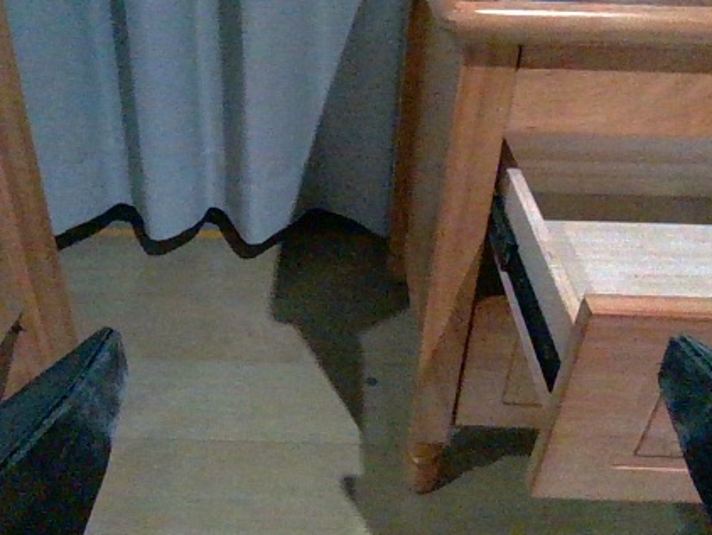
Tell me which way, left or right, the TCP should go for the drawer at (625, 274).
My answer: right.

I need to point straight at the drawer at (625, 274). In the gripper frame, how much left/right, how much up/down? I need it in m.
Go 0.186 metres right and 0.184 metres down.

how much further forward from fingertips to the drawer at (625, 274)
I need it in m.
About 0.287 metres, forward only.

